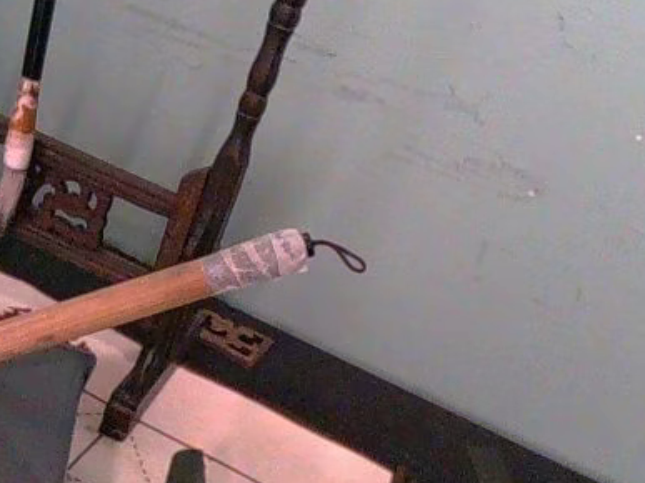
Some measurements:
Compute the depth of point [615, 278] in camera coordinates. (in cm) No need to be exact. Leave out the unit.
39
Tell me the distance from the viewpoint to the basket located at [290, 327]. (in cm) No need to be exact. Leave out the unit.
Basket not found.
Find a calligraphy brush. Give the pixel, then the depth in cm.
[112, 308], 21 cm
Along the viewing direction, how far away is point [197, 393] in cm? No need to be exact. Leave out the unit.
35
